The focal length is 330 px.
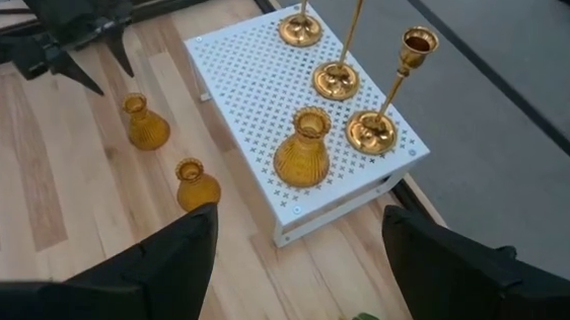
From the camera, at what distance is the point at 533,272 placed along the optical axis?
64 mm

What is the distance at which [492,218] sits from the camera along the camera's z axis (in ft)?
4.864

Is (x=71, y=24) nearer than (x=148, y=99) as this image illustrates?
Yes

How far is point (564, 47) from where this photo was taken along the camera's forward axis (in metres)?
2.017

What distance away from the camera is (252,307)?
1.492 ft

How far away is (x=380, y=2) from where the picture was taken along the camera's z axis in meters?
2.090

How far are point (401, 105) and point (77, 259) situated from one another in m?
1.606

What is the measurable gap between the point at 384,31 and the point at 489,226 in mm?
1204

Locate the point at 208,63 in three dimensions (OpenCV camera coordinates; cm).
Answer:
(-11.1, -14.1, 47.2)

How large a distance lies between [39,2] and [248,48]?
28.6 cm

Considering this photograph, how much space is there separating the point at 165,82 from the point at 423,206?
20.03 inches

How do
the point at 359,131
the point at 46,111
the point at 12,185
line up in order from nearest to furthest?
the point at 359,131
the point at 12,185
the point at 46,111

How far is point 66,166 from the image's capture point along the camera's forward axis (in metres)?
0.527

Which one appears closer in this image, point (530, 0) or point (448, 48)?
point (448, 48)

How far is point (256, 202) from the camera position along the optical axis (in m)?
0.525

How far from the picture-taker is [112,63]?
63.2cm

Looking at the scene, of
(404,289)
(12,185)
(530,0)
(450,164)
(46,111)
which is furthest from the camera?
(530,0)

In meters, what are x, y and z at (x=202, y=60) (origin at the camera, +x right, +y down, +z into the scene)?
(-0.121, -0.146, 0.473)

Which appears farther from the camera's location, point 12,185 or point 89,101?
point 89,101

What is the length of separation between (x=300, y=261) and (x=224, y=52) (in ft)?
1.088

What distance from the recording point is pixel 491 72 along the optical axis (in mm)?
1885

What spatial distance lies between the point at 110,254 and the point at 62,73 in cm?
27.1

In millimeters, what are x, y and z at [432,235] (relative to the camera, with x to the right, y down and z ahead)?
(36, 18, 81)
